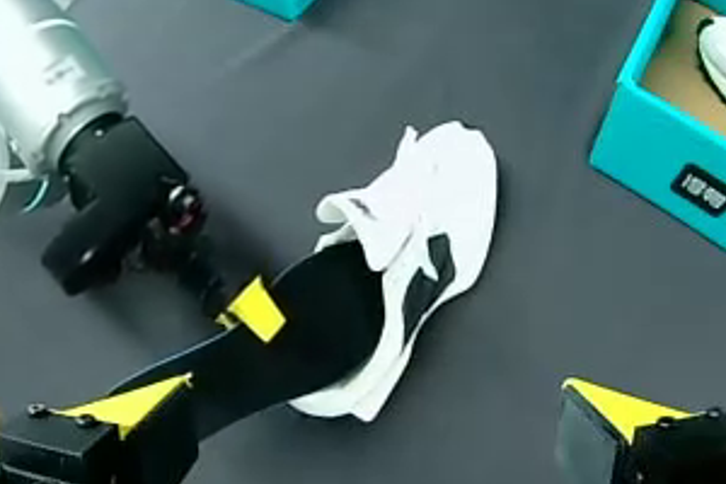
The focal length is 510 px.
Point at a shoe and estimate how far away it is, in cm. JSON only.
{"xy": [419, 223], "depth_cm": 39.6}
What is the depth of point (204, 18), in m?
0.663
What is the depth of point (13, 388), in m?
0.507
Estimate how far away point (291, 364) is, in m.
0.347
